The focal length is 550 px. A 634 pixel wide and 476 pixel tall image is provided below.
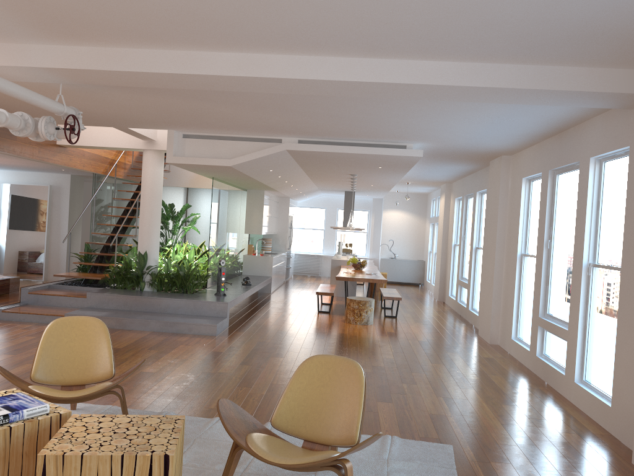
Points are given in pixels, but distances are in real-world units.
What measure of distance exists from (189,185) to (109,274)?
15.2 ft

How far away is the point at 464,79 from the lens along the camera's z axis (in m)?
4.04

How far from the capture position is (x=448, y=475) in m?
3.49

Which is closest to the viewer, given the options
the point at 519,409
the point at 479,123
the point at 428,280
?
the point at 519,409

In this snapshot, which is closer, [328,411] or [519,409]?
[328,411]

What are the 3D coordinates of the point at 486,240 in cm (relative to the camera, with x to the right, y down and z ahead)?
(260, 3, 841)

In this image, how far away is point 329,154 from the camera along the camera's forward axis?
745cm

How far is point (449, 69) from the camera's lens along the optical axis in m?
4.05

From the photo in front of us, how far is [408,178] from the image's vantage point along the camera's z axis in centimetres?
1203

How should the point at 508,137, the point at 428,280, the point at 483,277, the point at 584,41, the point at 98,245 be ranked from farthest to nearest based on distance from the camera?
the point at 428,280 > the point at 98,245 > the point at 483,277 > the point at 508,137 > the point at 584,41

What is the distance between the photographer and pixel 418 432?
4.22m

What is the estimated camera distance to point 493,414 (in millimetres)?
4759

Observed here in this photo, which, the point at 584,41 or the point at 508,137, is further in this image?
the point at 508,137

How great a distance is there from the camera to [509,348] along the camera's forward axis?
24.1 feet

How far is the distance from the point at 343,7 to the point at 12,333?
5.81 metres

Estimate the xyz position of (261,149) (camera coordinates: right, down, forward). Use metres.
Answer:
(-0.75, -1.20, 7.44)

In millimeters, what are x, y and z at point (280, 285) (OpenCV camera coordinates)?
(-918, 1201, 13918)

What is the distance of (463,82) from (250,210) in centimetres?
857

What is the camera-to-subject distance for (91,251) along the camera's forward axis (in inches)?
380

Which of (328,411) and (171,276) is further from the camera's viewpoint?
(171,276)

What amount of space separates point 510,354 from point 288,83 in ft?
16.2

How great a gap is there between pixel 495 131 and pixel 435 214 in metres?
8.68

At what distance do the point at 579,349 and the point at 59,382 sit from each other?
178 inches
